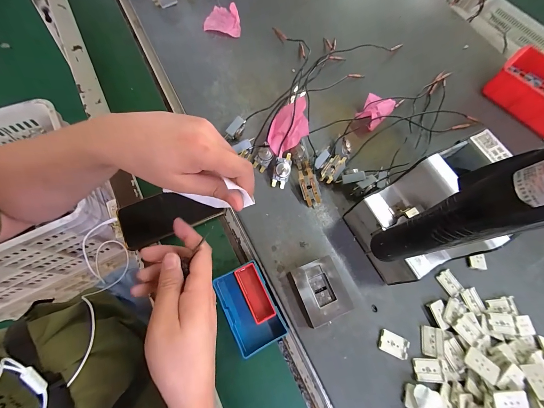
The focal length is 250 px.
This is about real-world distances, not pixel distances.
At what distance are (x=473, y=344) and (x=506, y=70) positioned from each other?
0.56 meters

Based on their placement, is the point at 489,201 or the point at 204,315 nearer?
the point at 489,201

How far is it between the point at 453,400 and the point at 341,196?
0.31m

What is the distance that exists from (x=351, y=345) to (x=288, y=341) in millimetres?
90

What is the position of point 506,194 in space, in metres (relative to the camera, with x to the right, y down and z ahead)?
(0.144, -0.006, 0.150)

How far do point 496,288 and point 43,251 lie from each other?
36.16 inches

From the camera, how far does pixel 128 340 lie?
0.37 meters

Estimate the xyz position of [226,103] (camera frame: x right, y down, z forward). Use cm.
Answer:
(-8.8, -19.3, 47.0)

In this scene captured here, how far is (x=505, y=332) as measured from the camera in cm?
35.8

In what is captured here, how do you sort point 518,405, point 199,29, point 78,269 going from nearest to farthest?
point 518,405, point 199,29, point 78,269

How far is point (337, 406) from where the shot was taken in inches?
12.61

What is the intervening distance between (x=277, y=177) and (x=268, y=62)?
0.991 feet

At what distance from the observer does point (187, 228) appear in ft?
0.78

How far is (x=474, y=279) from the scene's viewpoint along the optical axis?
40.1cm

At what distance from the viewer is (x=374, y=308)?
367mm

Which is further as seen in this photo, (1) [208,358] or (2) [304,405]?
(2) [304,405]

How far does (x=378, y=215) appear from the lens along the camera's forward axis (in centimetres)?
33.3

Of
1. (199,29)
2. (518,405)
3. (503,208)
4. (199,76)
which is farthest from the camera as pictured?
(199,29)

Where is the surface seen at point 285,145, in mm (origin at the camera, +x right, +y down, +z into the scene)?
(23, -99, 413)

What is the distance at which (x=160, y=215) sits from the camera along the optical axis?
0.41 m

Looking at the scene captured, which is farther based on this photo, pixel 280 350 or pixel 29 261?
pixel 29 261

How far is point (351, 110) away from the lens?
0.51 m
